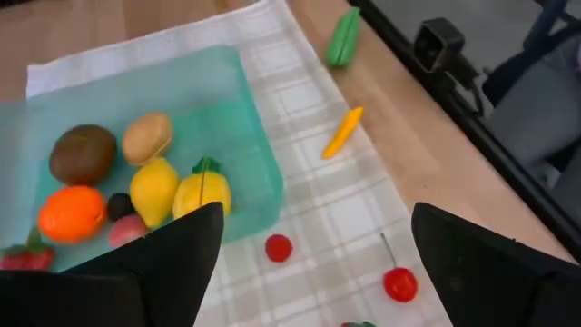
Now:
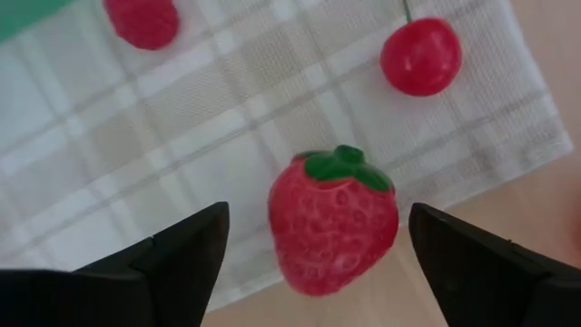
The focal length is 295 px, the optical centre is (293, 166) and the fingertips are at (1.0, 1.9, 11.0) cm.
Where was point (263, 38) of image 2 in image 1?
[329, 264]
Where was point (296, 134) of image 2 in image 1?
[341, 314]
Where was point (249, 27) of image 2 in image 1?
[322, 258]
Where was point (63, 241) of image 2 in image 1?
out of view
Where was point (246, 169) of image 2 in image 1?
out of view
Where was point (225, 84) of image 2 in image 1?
[307, 282]
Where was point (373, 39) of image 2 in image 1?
[379, 272]
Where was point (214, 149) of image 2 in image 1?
[297, 316]
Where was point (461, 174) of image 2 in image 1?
out of view
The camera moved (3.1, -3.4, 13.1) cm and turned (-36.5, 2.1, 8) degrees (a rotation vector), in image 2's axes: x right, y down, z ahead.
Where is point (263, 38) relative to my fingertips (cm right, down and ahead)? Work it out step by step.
Same point in image 1: (329, 264)
Lens distortion: small
Corrected for the turn = (329, 264) rotated by (36.5, -2.1, -8) degrees = (318, 65)
Shift in x = 318 - 263 = 55 px
Pixels from centre = 318 - 293 = 25 px
Depth = (focal length * move right - pixels from centre * move ahead) / shift = (295 * 3.1 - 25 * 13.1) / 55 = (914.5 - 327.5) / 55 = 587 / 55 = 10.7 cm
Right of the camera = (x - centre x) * depth / focal length = (263 - 293) * 10.7 / 295 = -1.1 cm
Down from the camera = (y - centre y) * depth / focal length = (38 - 166) * 10.7 / 295 = -4.6 cm
From the fingertips = (right, down, depth) - fingertips = (-1.1, -4.6, 10.7) - (1.0, 1.9, 11.0) = (-2.1, -6.5, -0.3) cm
If I closed now, would that point be between the fingertips? no
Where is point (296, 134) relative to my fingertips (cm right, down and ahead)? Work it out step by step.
Same point in image 1: (341, 314)
Lens distortion: small
Corrected for the turn = (341, 314) rotated by (36.5, -2.1, -8) degrees = (331, 109)
Shift in x = 331 - 296 = 35 px
Pixels from centre = 331 - 293 = 38 px
Depth = (focal length * move right - pixels from centre * move ahead) / shift = (295 * 3.1 - 38 * 13.1) / 35 = (914.5 - 497.8) / 35 = 416.7 / 35 = 11.9 cm
Right of the camera = (x - centre x) * depth / focal length = (296 - 293) * 11.9 / 295 = 0.1 cm
Down from the camera = (y - centre y) * depth / focal length = (134 - 166) * 11.9 / 295 = -1.3 cm
From the fingertips = (right, down, depth) - fingertips = (0.1, -1.3, 11.9) - (1.0, 1.9, 11.0) = (-0.9, -3.2, 0.9) cm
If I closed now, would that point be between the fingertips? no
